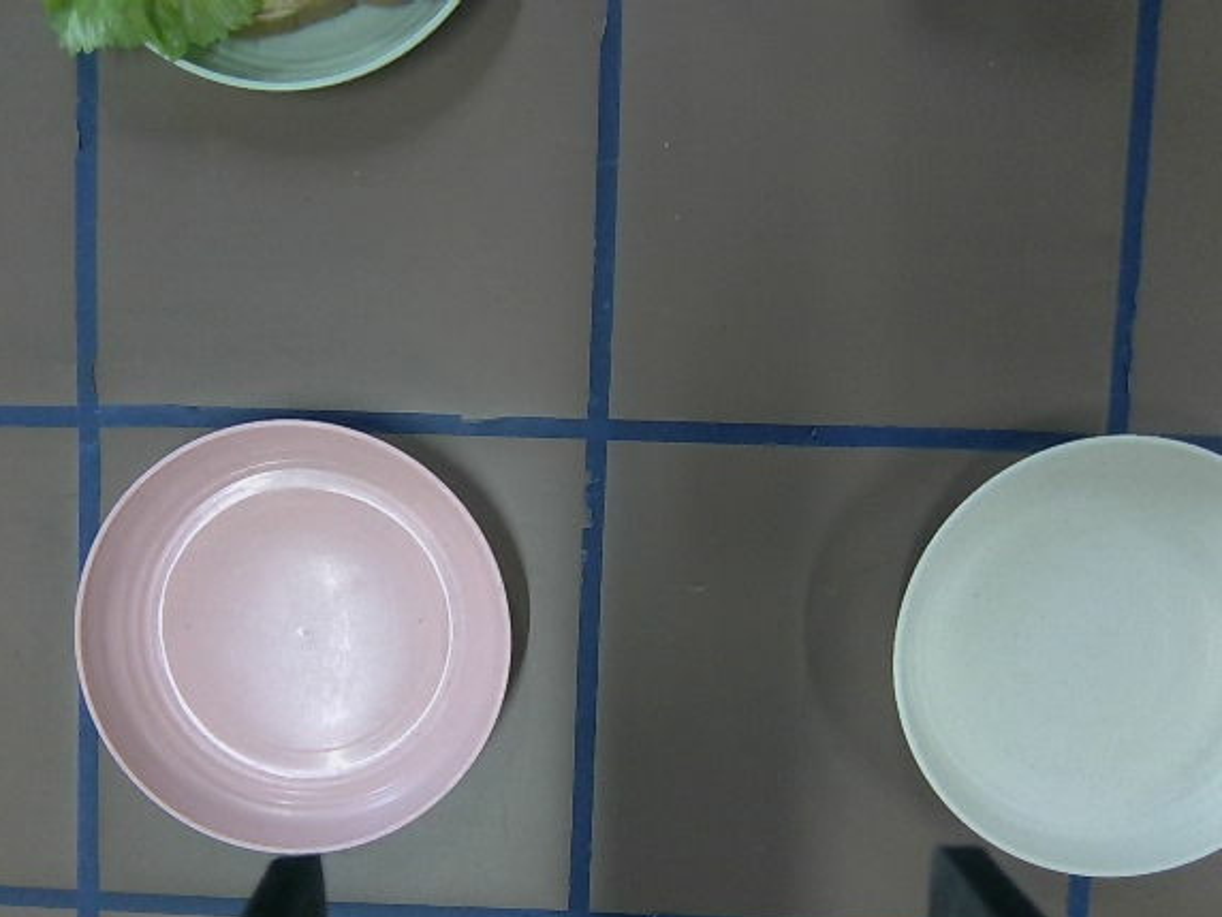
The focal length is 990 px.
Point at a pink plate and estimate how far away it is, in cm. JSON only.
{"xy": [293, 620], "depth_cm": 48.2}
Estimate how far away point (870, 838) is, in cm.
48.4
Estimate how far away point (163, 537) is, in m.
0.469
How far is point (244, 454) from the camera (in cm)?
46.1
